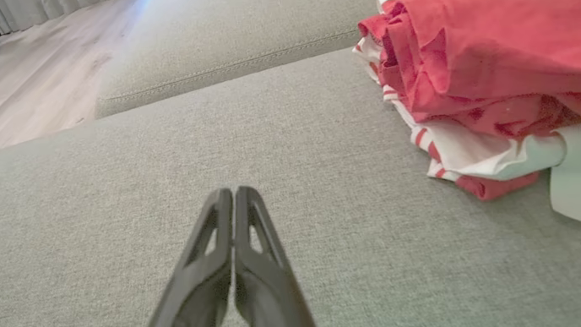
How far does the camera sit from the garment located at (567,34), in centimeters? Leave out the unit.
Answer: 19.3
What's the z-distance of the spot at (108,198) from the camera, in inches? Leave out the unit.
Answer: 10.4
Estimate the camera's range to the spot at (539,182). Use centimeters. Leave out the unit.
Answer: 21.3
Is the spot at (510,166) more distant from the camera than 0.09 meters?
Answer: Yep
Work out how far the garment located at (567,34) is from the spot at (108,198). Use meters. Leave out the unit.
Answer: 0.262
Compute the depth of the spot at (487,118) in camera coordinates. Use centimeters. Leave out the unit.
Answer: 19.8
